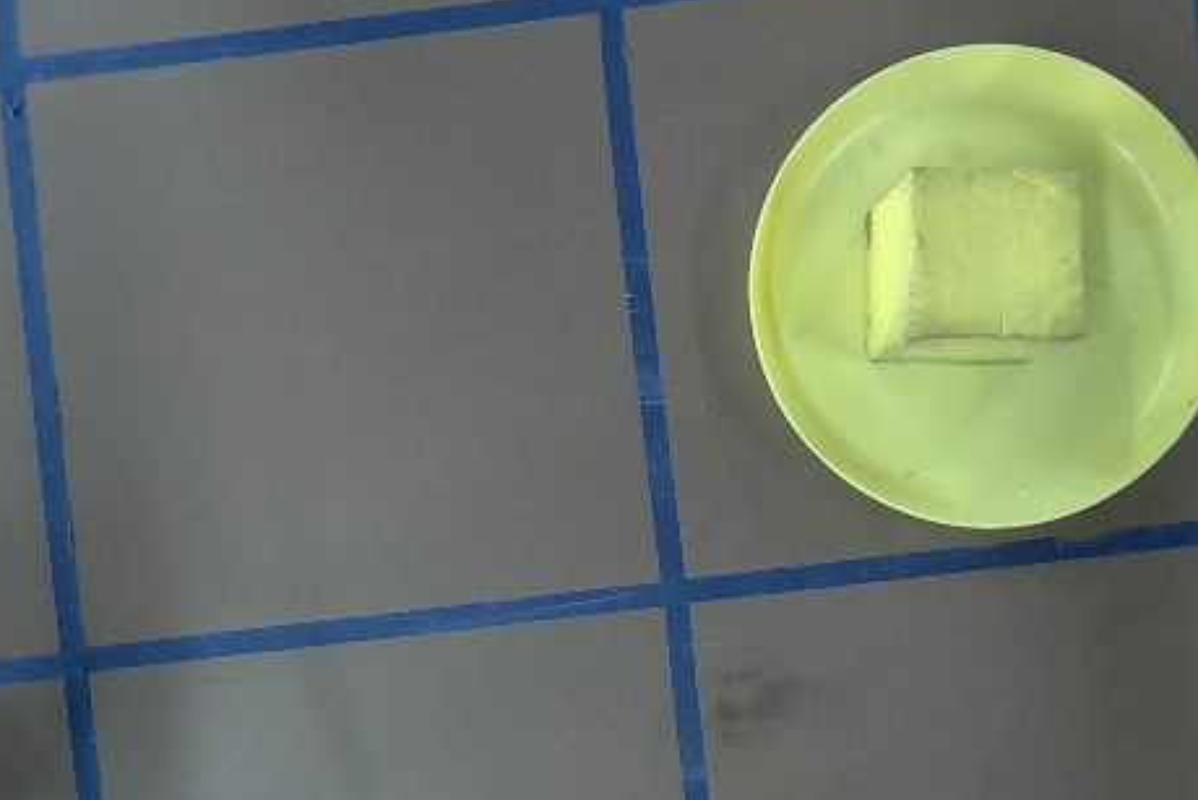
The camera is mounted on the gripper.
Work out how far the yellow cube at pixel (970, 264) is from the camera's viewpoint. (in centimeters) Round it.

42

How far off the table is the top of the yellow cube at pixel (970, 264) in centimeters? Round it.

6

